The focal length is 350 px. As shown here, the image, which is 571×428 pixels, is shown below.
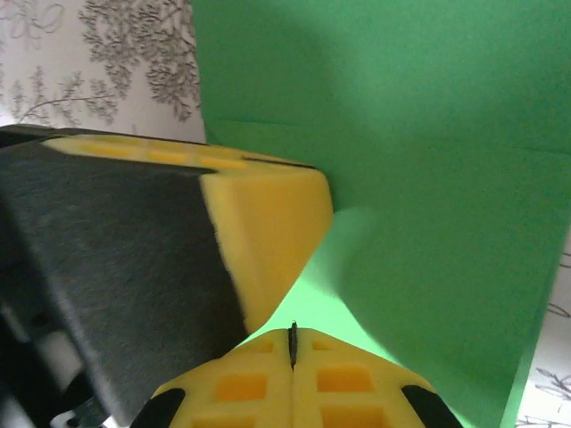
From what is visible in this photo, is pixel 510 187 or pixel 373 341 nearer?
pixel 510 187

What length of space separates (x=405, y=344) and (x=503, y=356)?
2.4 centimetres

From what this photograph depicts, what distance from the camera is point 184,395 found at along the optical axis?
6.1 centimetres

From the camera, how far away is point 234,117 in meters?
0.106

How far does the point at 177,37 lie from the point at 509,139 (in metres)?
0.097

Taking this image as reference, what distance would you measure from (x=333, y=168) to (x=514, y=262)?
4.8cm

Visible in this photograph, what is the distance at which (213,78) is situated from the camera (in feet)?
0.344

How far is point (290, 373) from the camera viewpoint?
0.223 feet

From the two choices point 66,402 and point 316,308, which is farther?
point 316,308

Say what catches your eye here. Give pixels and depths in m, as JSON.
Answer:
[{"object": "paper", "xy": [428, 178], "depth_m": 0.081}]

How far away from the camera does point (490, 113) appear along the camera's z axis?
0.229 feet

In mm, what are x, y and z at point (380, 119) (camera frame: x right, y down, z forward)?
(22, -22, 82)

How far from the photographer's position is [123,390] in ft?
0.223

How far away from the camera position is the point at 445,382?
96mm

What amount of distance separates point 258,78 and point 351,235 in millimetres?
51

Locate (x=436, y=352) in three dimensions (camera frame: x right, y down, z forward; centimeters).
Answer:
(4.1, 3.8, 9.5)

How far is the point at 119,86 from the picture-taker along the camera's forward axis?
5.15 inches

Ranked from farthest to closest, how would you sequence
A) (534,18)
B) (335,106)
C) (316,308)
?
(316,308)
(335,106)
(534,18)
